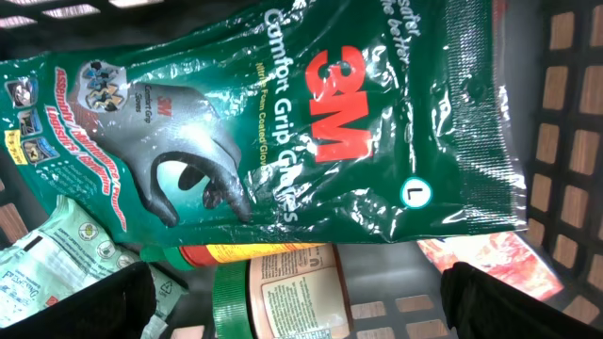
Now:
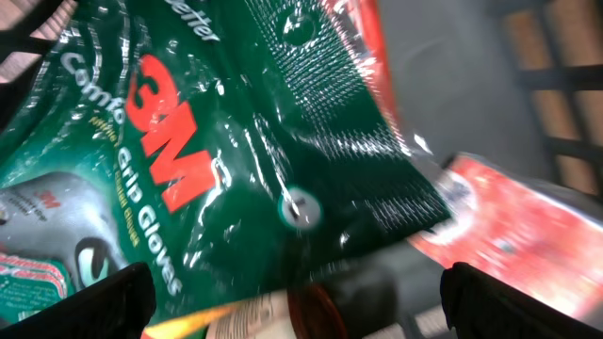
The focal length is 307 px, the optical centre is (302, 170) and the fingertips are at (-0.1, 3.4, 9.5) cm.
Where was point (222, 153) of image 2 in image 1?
[380, 138]
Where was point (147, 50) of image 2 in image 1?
[354, 44]
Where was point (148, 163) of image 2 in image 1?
[310, 120]
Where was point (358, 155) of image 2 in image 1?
[480, 174]
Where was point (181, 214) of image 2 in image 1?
[322, 166]
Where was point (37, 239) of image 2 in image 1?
[127, 135]
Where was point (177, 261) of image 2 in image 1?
[301, 199]
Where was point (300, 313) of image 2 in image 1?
[338, 268]
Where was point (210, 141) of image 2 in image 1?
[376, 126]
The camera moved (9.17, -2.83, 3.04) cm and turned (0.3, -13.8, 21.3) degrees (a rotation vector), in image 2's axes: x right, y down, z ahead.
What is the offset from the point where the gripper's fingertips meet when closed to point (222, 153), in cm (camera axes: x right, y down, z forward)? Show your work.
Match in image 1: (380, 138)
Lens distortion: small
With the camera's turn undone = (380, 138) rotated by (-0.3, 13.8, -21.3) degrees = (445, 94)
Shift in x = 445 - 222 = 223 px
Pixels from centre = 445 - 302 = 143 px
Depth = (focal length * move right - pixels from centre * move ahead) / shift = (307 * 9.17 - 143 * 3.04) / 223 = (2815.19 - 434.72) / 223 = 2380.47 / 223 = 10.7 cm
Right of the camera = (x - centre x) * depth / focal length = (222 - 302) * 10.7 / 307 = -2.8 cm
Down from the camera = (y - centre y) * depth / focal length = (153 - 170) * 10.7 / 307 = -0.6 cm
From the fingertips = (right, down, depth) - fingertips = (-2.8, -0.6, 10.7) - (-0.1, 3.4, 9.5) = (-2.7, -4.0, 1.2) cm
Between the fingers? no
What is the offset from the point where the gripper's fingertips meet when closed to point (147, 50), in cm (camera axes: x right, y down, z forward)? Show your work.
Match in image 1: (354, 44)
Lens distortion: small
With the camera's turn undone = (354, 44) rotated by (-0.3, 13.8, -21.3) degrees = (379, 14)
Shift in x = 379 - 147 = 232 px
Pixels from centre = 379 - 302 = 77 px
Depth = (focal length * move right - pixels from centre * move ahead) / shift = (307 * 9.17 - 77 * 3.04) / 232 = (2815.19 - 234.08) / 232 = 2581.11 / 232 = 11.1 cm
Right of the camera = (x - centre x) * depth / focal length = (147 - 302) * 11.1 / 307 = -5.6 cm
Down from the camera = (y - centre y) * depth / focal length = (50 - 170) * 11.1 / 307 = -4.3 cm
From the fingertips = (right, down, depth) - fingertips = (-5.6, -4.3, 11.1) - (-0.1, 3.4, 9.5) = (-5.5, -7.7, 1.6) cm
Between the fingers? no
